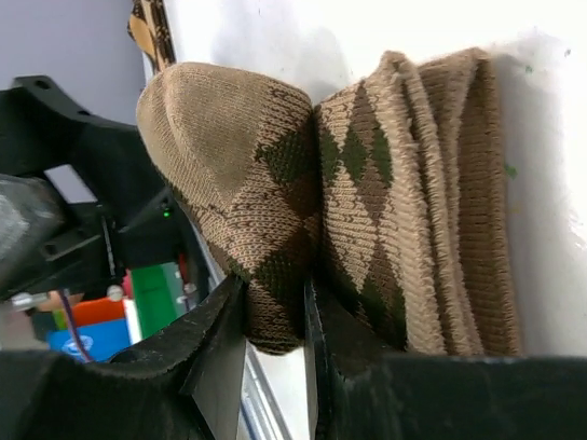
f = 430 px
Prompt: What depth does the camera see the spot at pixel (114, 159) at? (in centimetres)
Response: 21.4

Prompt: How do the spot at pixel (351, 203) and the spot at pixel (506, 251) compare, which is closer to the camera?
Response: spot at pixel (506, 251)

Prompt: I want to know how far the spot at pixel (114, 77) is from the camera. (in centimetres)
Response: 63.0

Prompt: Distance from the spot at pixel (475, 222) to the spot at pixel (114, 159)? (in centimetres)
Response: 18.5

